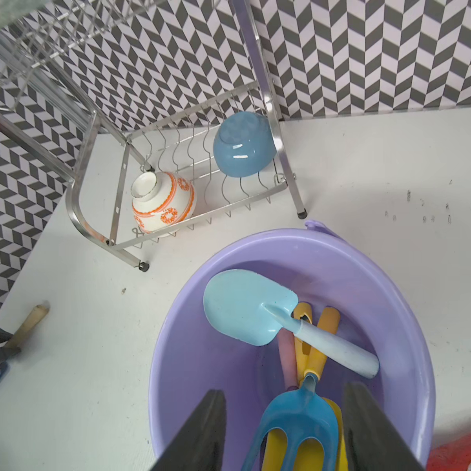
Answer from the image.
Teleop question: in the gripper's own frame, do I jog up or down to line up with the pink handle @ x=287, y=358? down
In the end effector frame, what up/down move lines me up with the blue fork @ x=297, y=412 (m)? down by 0.143
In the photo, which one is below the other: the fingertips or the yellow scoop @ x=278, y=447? the yellow scoop @ x=278, y=447
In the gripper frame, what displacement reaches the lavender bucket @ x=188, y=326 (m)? left by 0.073, down by 0.079, forward by 0.120
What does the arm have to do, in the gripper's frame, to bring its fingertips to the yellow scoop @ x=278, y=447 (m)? right by 0.007, down by 0.155, forward by 0.068
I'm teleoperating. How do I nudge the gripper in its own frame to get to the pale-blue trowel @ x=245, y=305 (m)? left by 0.023, down by 0.077, forward by 0.146
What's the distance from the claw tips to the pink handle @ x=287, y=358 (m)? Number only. 0.226
